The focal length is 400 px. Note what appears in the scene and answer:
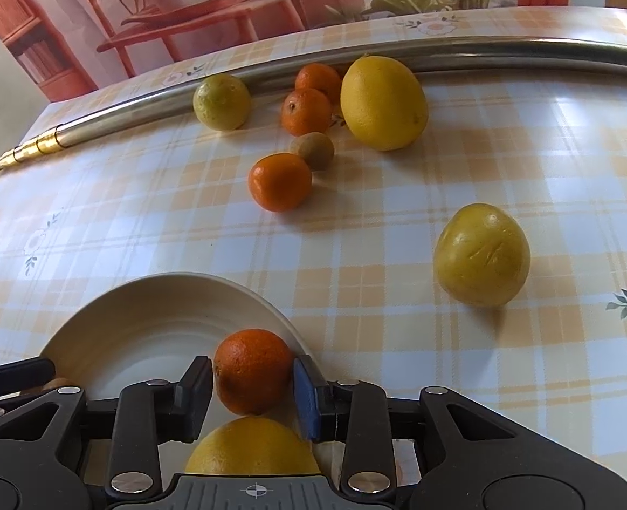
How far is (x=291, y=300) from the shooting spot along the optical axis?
0.719ft

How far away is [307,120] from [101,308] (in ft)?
0.600

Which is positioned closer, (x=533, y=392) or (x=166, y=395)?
(x=166, y=395)

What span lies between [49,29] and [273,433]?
3.208ft

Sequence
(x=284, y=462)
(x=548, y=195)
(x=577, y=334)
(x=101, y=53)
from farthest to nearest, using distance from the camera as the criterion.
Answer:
(x=101, y=53), (x=548, y=195), (x=577, y=334), (x=284, y=462)

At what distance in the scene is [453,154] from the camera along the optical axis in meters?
0.247

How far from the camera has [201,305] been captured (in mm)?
210

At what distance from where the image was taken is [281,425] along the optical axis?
0.442ft

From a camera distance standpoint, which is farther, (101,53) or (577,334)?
(101,53)

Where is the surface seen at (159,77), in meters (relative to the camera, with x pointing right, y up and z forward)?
(-0.181, 0.220, 0.435)

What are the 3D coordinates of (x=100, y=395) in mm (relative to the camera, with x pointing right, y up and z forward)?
(-125, -84, 206)

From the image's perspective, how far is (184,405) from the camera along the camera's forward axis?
0.302ft

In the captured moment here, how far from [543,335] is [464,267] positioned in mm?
59

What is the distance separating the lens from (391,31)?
0.361m

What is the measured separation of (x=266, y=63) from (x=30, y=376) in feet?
0.972

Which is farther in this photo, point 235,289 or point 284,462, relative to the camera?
point 235,289

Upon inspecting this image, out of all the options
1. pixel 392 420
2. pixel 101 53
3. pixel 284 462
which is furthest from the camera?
pixel 101 53

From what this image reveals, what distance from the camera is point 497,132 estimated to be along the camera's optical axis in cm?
24.8

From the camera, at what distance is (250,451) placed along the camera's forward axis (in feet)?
0.392

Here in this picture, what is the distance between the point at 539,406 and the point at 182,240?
23.7 cm

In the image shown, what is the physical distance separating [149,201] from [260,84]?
0.444 ft

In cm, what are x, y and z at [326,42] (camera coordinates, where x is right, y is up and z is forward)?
(2.0, 21.7, 37.5)

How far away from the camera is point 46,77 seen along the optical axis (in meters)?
0.792
